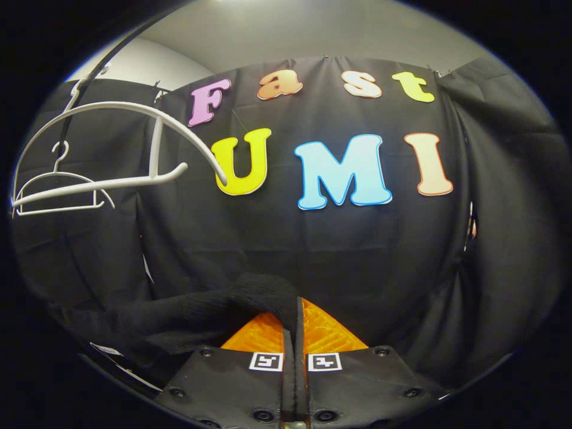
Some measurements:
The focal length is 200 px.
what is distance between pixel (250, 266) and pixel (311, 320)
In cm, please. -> 66.4 centimeters
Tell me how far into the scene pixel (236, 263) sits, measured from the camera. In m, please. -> 0.746 meters
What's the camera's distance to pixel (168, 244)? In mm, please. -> 829 millimeters
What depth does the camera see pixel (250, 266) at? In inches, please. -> 28.5 inches
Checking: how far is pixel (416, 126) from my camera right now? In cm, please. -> 56.7 centimeters
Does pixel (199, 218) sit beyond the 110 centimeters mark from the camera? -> No
